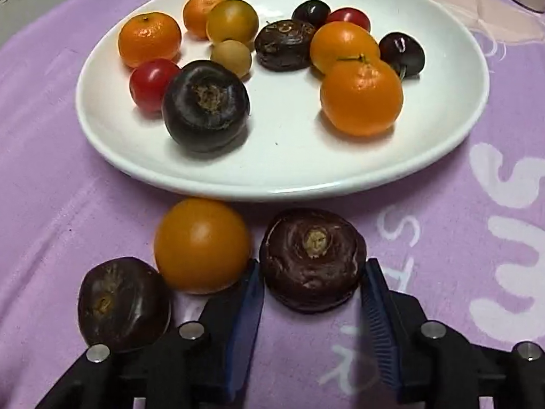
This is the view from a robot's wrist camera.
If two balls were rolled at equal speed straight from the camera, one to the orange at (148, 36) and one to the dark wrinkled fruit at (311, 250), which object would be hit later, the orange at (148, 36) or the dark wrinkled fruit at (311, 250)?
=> the orange
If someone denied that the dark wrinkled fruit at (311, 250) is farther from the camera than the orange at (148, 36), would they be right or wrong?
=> right
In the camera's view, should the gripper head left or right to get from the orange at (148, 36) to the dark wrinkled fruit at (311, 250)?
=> right
